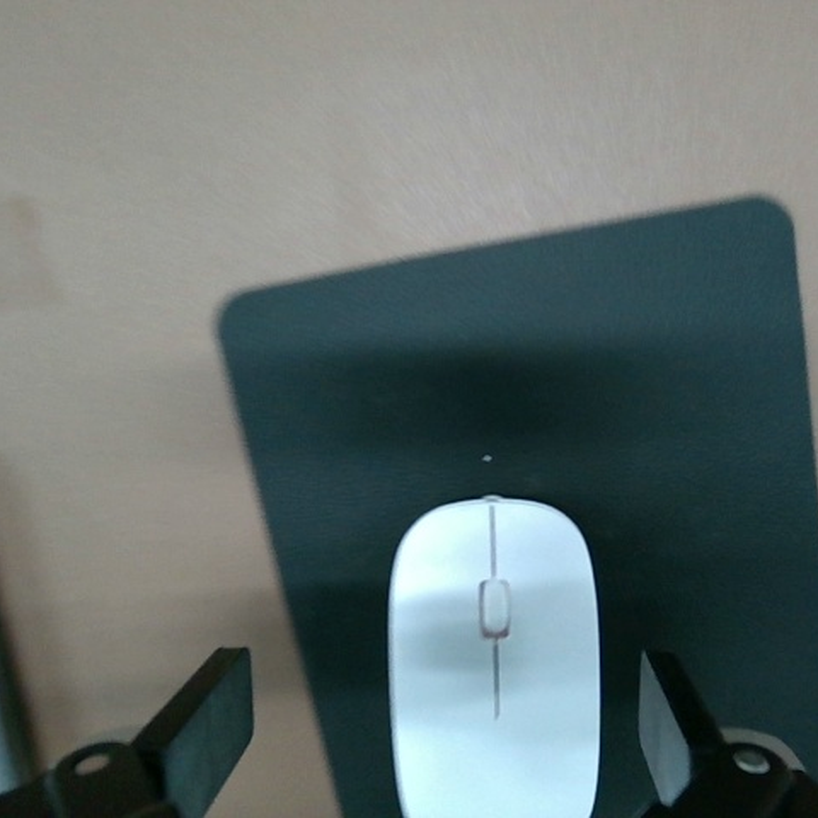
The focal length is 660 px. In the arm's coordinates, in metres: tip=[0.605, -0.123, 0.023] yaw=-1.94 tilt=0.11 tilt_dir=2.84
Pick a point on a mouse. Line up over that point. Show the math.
Mouse: pixel (493, 595)
Spot straight below the gripper: (451, 631)
Offset right in the image ~ 0.011 m
Offset up in the image ~ 0.010 m
Image right, in the arm's axes = (cos(yaw), sin(yaw)) = (cos(-1.94), sin(-1.94)) = (-0.361, -0.933)
Image up, in the arm's axes = (-sin(yaw), cos(yaw)) = (0.933, -0.361)
Move = offset right * image right + offset up * image up = 0.011 * (-0.361, -0.933) + 0.010 * (0.933, -0.361) = (0.005, -0.014) m
Target = tip + move = (0.605, -0.123) + (0.005, -0.014) = (0.610, -0.137) m
Length of the move = sqrt(0.005**2 + (-0.014)**2) = 0.015 m
Lined up already (within 0.02 m)? 0.015 < 0.02, so yes
